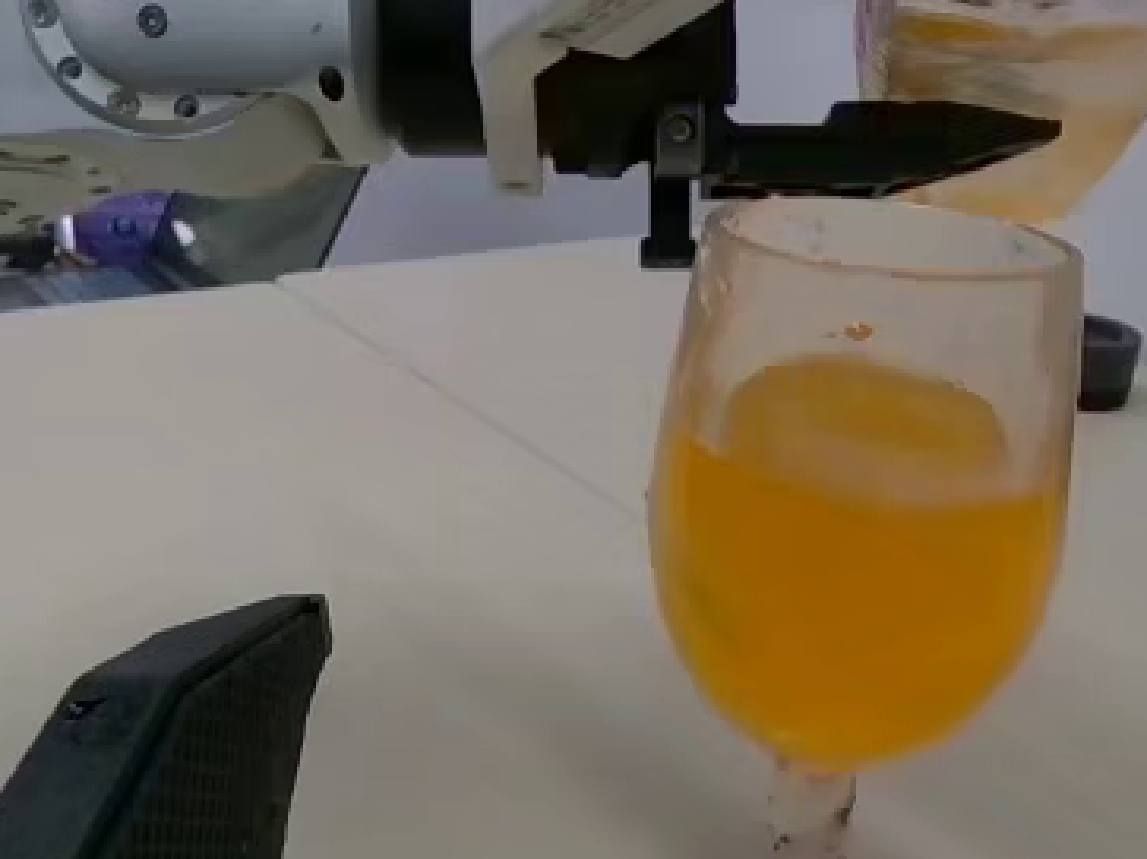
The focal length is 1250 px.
The span of the drink at pixel <861, 547> from edge to edge is 6.2 cm.
